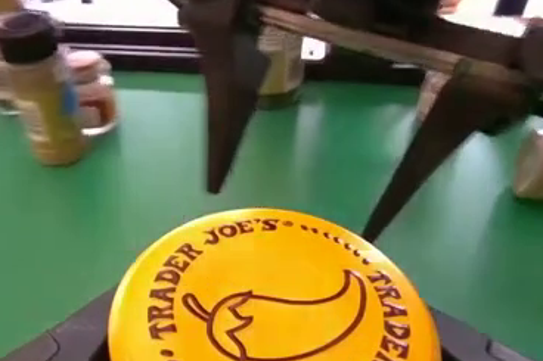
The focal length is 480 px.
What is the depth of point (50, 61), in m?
0.319
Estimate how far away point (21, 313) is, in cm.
27.1
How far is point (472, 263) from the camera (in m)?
0.283
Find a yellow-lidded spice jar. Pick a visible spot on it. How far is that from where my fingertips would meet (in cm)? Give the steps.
Where the fingertips would meet: at (255, 297), depth ≈ 11.0 cm
Yellow-lidded spice jar: at (273, 333), depth ≈ 6.8 cm
Forward = object depth - fingertip depth = 6.8 - 11.0 = -4.2 cm
Right of the fingertips ≈ -0.1 cm
Down from the fingertips ≈ -0.2 cm
Straight-line distance = sqrt(forward^2 + right^2 + down^2) = sqrt((-4.2)^2 + (-0.1)^2 + (-0.2)^2) = 4.2 cm
